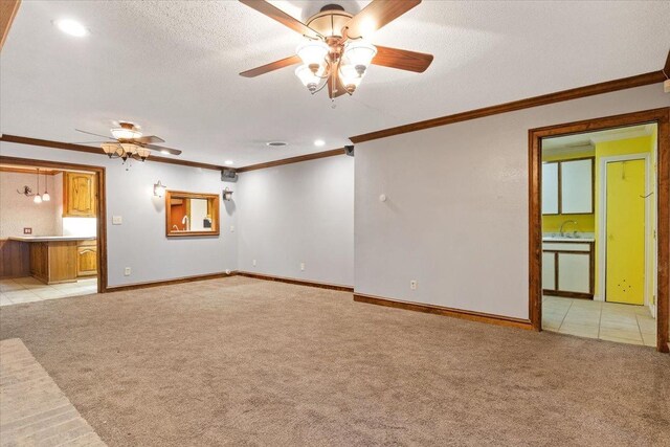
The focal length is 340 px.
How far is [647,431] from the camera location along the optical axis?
1.89 m

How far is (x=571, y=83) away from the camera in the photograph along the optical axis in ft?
10.5

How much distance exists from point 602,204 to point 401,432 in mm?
5148

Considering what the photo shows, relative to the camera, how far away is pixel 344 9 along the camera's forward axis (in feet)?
6.59

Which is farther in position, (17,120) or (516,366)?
(17,120)

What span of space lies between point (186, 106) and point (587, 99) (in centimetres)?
420

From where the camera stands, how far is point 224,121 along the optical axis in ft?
14.2

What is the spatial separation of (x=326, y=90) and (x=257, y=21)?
49.6 inches

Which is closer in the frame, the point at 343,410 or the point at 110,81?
the point at 343,410

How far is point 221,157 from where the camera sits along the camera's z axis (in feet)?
21.7

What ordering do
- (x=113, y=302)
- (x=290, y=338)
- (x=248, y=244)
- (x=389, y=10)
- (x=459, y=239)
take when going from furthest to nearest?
1. (x=248, y=244)
2. (x=113, y=302)
3. (x=459, y=239)
4. (x=290, y=338)
5. (x=389, y=10)

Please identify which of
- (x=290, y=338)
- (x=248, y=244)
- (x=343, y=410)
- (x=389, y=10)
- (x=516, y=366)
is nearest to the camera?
(x=389, y=10)

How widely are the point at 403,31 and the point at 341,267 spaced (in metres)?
4.22

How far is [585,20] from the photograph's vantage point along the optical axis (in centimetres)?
218

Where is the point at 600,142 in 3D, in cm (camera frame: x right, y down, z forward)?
(411, -125, 522)

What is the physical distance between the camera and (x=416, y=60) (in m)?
2.09

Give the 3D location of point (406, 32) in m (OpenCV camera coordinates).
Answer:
(0.49, -1.31, 2.32)

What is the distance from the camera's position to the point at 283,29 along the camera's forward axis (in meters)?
2.27

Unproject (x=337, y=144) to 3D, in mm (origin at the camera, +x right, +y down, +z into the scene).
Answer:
(44, -1330, 5707)

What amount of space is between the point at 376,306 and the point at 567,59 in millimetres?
3551

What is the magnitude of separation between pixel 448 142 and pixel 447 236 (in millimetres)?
1183

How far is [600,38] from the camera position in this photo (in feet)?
7.88

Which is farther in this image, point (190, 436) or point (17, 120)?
point (17, 120)
